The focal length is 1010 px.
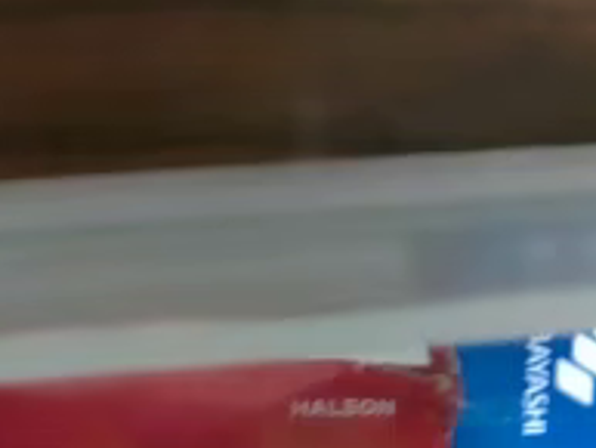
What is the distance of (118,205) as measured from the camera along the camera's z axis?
131 millimetres

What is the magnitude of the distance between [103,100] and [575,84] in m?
0.06

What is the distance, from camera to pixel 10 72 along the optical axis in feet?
0.41

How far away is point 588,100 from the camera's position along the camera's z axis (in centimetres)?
14.5

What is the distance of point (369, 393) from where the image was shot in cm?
9.2

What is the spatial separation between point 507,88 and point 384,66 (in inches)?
0.69

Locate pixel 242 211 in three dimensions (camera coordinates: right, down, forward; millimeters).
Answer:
(-8, -1, 135)

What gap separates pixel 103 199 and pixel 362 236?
35 millimetres

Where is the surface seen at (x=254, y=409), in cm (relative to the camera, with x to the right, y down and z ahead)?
(-0.4, 1.7, 9.0)

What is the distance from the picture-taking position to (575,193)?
0.476ft

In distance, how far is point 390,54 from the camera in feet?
0.45

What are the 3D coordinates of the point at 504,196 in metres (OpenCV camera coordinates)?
(0.028, -0.003, 0.143)

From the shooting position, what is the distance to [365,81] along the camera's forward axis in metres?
0.14

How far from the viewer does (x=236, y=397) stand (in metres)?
0.09

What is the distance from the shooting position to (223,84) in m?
0.13
